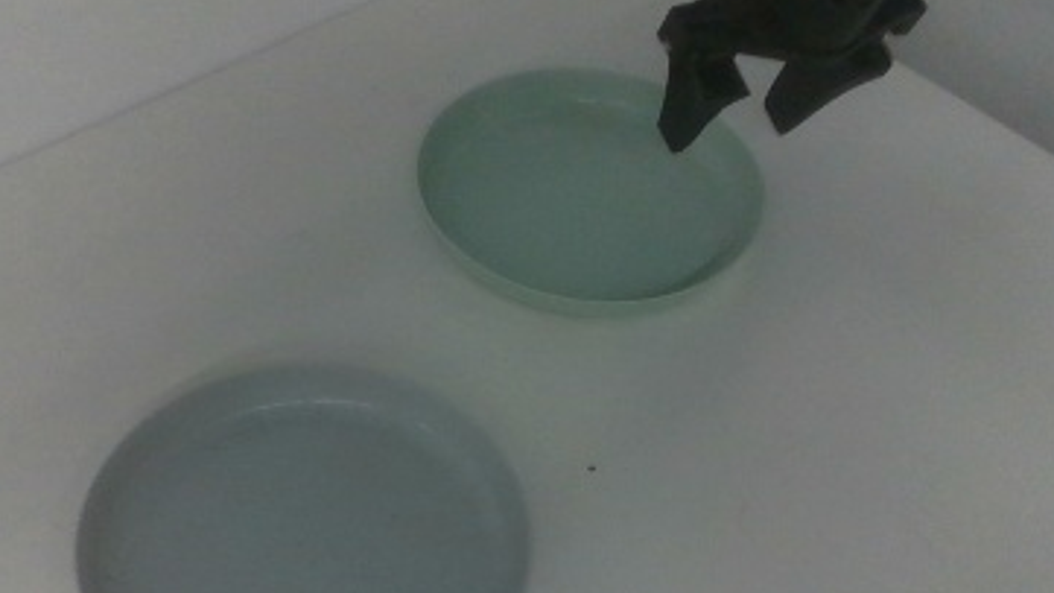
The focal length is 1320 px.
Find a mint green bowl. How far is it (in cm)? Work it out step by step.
Location: (594, 220)
Opposite edges: (421, 192), (763, 192)
Apparent span = 763 − 421 = 342 px
True span ≈ 18.0 cm
Depth = focal length × true span ÷ apparent span = 1320 × 18.0 ÷ 342 = 69.5 cm
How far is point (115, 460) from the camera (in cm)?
56.2
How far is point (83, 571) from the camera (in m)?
0.527
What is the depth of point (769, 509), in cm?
58.6
